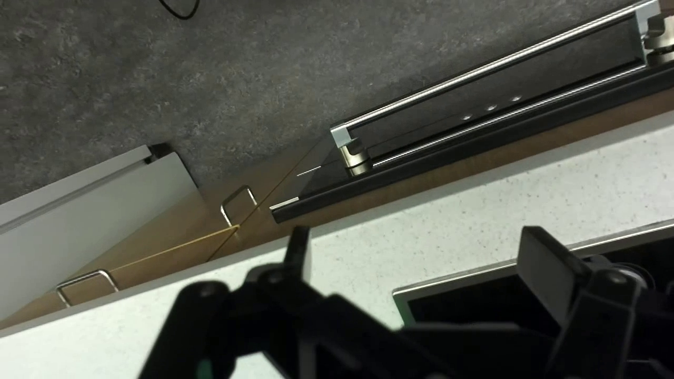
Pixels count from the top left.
Query: Depth order question: does the surface at (x=171, y=177) come after the surface at (x=442, y=252) going away from the camera?
Result: Yes.
Query: What distance is the surface at (x=212, y=275) from the camera at? No need to be exact. Tell me briefly.
Result: Looks like 37 centimetres.
Query: Compare the surface at (x=533, y=38) with the surface at (x=548, y=257): which one is closer to the camera? Answer in a sentence.
Result: The surface at (x=548, y=257) is the nearer one.
